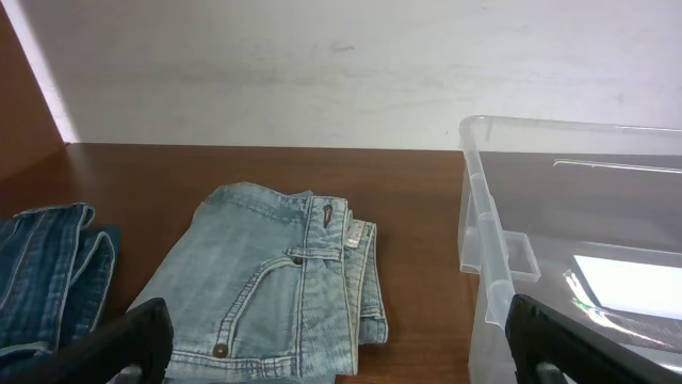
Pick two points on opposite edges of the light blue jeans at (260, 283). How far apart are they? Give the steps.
Real span ≈ 19.7 cm
Opposite edges: (148, 283), (377, 283)
Apparent span = 377 - 148 = 229 px
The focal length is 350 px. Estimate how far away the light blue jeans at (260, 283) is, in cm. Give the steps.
Distance = focal length × real span / apparent span = 350 × 19.7 / 229 = 30.1 cm
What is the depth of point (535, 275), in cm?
34.2
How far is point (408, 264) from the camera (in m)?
0.37
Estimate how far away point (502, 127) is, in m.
0.35
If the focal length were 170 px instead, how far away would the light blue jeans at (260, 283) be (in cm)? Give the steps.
Distance = focal length × real span / apparent span = 170 × 19.7 / 229 = 14.6 cm
